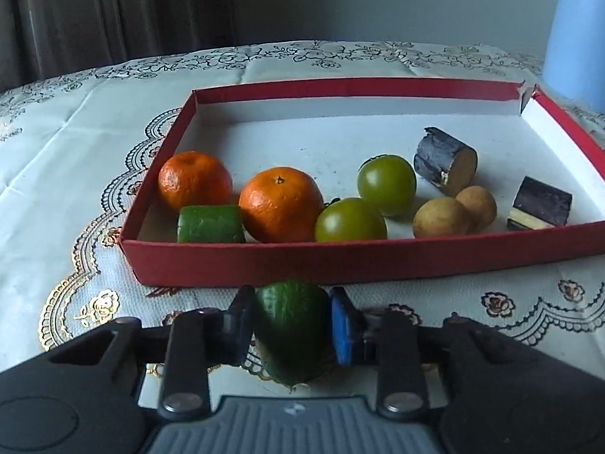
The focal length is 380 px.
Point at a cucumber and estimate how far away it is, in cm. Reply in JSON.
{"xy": [202, 223], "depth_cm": 17.6}
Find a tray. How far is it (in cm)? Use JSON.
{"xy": [322, 128], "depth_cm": 30.4}
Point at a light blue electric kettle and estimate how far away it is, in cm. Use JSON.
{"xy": [597, 64], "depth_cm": 34.0}
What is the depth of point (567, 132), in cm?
25.5
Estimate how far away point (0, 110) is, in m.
0.43
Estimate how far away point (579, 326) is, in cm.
14.7
